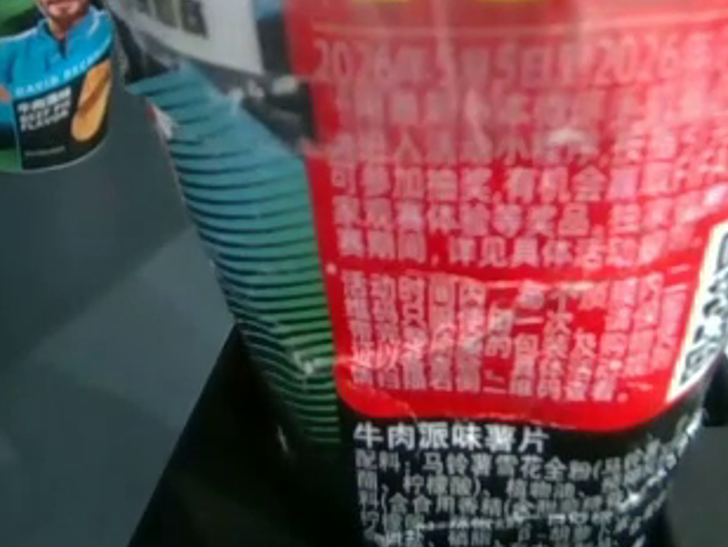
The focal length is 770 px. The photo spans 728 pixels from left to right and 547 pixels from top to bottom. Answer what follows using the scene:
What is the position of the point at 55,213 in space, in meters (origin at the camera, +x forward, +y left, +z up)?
(0.311, 0.121, 0.024)

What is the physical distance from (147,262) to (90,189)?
4.3 centimetres

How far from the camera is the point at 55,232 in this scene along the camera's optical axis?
30.5 cm

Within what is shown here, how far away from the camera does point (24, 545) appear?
234 millimetres

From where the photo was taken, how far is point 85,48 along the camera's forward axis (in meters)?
0.28

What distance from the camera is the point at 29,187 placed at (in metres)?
0.31

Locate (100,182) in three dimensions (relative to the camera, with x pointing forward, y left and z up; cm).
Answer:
(32.7, 10.9, 3.8)

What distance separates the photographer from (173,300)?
0.30 meters

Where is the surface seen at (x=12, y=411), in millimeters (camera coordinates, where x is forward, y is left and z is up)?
(258, 113, -44)

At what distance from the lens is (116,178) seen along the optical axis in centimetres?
33.1

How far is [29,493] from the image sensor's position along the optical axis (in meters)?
0.24

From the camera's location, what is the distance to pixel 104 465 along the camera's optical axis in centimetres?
25.5

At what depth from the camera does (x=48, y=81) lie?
0.912ft
